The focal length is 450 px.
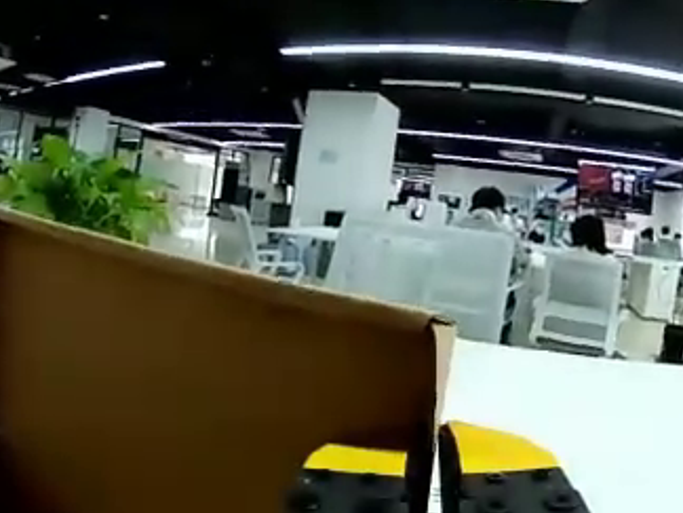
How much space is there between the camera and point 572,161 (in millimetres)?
4350

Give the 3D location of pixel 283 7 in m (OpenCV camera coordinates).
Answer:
(-0.554, -2.046, 3.274)

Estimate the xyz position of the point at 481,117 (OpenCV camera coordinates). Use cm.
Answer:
(154.6, -155.8, 461.4)

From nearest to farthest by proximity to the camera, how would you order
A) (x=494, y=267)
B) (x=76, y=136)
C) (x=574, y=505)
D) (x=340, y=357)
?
1. (x=574, y=505)
2. (x=340, y=357)
3. (x=494, y=267)
4. (x=76, y=136)

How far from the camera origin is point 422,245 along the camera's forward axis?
108.6 cm

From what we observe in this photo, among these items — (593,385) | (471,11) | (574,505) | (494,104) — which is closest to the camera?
(574,505)

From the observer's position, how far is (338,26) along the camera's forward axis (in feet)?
11.602

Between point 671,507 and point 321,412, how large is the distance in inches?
17.77

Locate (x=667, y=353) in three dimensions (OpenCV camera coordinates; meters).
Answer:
(2.621, 0.867, 2.870)

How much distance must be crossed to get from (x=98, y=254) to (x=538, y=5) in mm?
3448

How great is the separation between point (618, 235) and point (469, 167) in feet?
7.076

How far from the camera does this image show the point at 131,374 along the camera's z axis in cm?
14.8

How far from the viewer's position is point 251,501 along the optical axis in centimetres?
12.6

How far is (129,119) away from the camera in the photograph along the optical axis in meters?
5.245

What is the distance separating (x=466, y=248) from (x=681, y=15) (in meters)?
2.953

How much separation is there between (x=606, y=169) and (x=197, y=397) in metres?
3.440

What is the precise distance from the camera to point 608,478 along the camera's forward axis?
0.393 m

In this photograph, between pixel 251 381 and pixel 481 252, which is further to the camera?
pixel 481 252

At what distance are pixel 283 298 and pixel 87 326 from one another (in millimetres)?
101

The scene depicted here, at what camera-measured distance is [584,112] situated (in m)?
4.277

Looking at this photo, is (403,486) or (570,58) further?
(570,58)

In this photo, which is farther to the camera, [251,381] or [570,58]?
[570,58]

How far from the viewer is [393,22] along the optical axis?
3.351 meters
